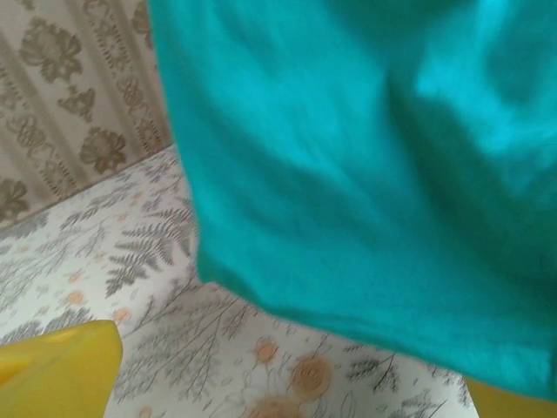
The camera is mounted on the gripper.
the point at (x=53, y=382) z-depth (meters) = 0.07
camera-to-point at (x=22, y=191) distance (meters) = 0.44
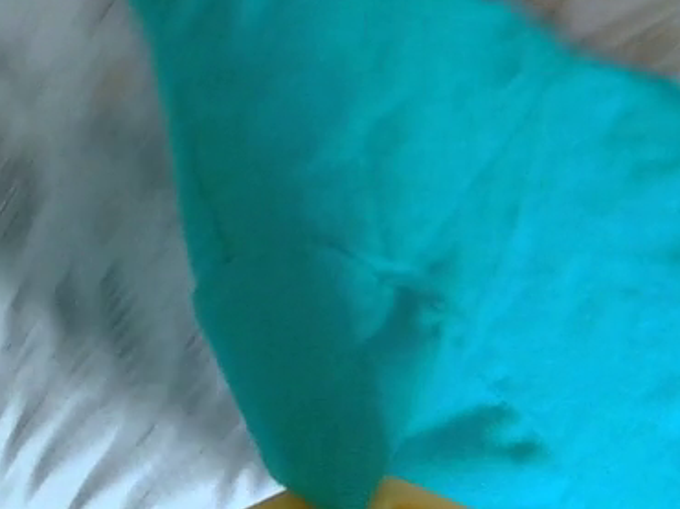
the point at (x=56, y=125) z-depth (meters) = 0.30
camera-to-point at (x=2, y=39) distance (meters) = 0.29
